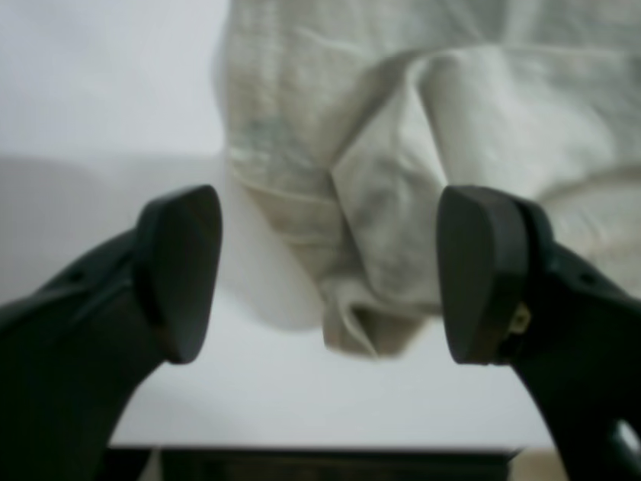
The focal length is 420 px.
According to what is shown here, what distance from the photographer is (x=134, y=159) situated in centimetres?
17.1

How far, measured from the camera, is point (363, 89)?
153mm

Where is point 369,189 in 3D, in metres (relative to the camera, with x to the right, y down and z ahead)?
(0.018, -0.019, 0.150)

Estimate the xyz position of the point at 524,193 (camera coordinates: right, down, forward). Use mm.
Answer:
(77, -18, 153)

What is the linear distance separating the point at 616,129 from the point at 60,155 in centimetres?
21.6

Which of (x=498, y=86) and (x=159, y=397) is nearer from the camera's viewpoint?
(x=498, y=86)

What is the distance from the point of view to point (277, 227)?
170 millimetres

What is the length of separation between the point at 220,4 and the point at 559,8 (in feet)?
0.396

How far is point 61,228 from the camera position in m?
0.180

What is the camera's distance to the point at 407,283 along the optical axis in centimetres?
15.1

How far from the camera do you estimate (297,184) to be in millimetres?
162

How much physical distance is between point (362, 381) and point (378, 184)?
93mm

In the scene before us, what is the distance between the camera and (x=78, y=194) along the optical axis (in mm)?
176

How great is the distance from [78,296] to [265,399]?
142 mm

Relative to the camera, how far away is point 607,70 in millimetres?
143

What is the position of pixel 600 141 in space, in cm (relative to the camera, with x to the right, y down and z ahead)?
(10.4, -3.7, 14.9)

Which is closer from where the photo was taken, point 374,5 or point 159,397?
point 374,5

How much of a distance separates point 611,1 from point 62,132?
210mm

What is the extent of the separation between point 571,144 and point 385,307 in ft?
0.309

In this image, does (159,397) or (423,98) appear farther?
(159,397)

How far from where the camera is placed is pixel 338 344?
178 millimetres
